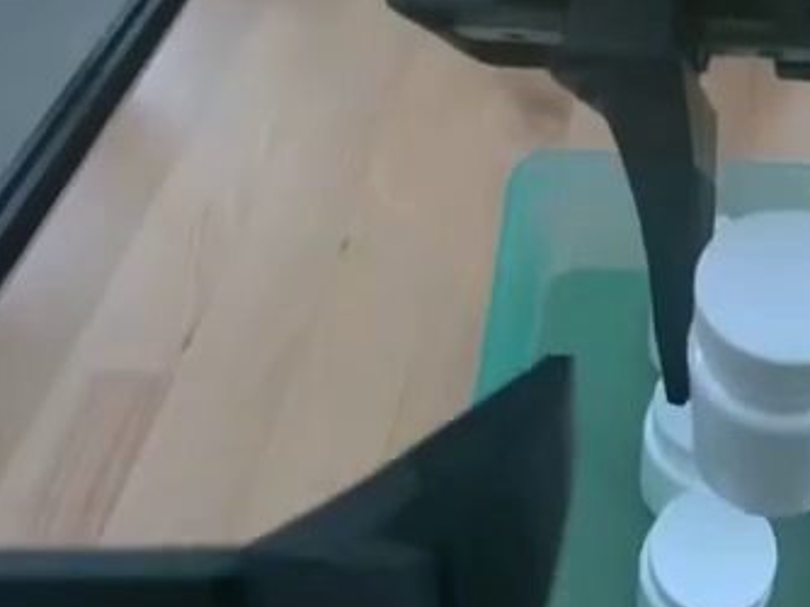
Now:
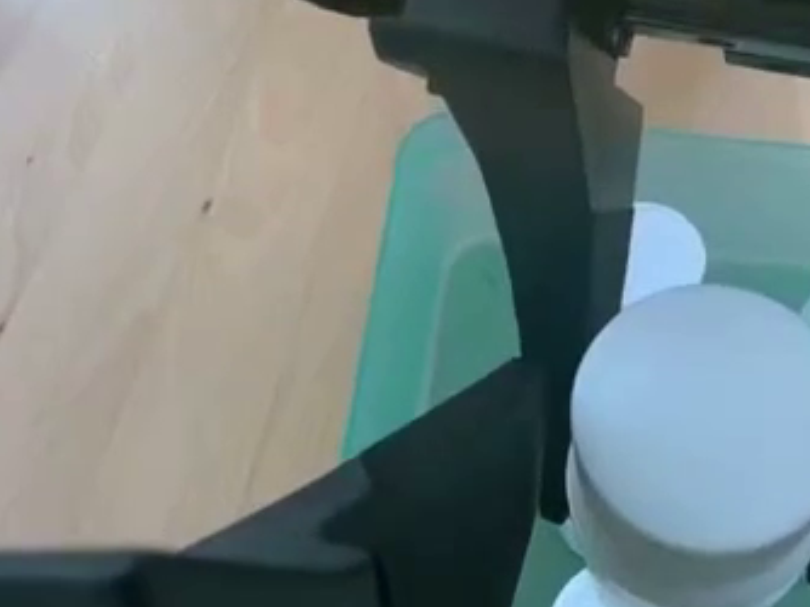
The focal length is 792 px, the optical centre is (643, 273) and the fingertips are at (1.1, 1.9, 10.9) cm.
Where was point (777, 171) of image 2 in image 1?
out of view
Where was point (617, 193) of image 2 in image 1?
[707, 163]
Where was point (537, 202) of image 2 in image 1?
[659, 167]
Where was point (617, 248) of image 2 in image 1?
[709, 205]
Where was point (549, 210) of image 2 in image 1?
[667, 169]
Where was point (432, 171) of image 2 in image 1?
[535, 198]
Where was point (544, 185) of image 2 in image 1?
[664, 153]
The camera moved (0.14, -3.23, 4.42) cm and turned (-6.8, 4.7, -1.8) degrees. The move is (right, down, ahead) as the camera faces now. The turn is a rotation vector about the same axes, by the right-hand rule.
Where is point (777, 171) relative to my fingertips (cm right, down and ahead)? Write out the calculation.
Match in image 1: out of view, so can't triangulate
Depth ~ 26.1 cm
Right of the camera = (x - centre x) * depth / focal length = (777 - 643) * 26.1 / 792 = 4.4 cm
Down from the camera = (y - centre y) * depth / focal length = (171 - 273) * 26.1 / 792 = -3.4 cm
From the fingertips = (right, down, depth) - fingertips = (4.4, -3.4, 26.1) - (1.1, 1.9, 10.9) = (3.3, -5.3, 15.2) cm
Between the fingers? no
